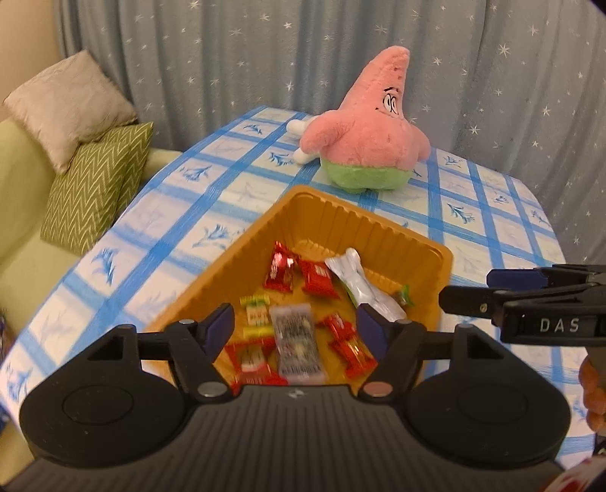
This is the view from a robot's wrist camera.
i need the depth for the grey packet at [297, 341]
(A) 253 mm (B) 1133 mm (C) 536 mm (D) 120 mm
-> (A) 253 mm
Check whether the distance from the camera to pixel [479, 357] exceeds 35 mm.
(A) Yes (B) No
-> (A) Yes
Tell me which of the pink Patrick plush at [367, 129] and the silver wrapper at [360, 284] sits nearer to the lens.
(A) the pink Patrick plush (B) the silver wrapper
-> (B) the silver wrapper
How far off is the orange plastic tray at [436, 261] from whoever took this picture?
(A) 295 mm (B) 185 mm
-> (A) 295 mm
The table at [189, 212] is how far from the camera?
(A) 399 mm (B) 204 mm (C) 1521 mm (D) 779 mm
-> (A) 399 mm
